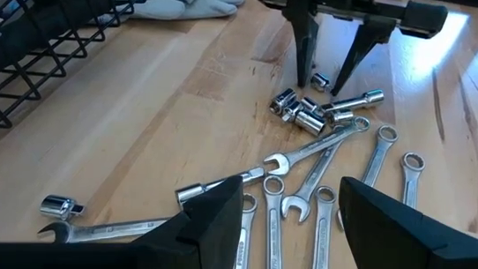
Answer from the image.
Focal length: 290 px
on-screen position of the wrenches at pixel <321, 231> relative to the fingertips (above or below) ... below
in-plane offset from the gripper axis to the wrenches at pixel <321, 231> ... 3.6 cm right and 7.8 cm down
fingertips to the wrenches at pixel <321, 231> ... 11.6 cm
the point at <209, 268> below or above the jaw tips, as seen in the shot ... below
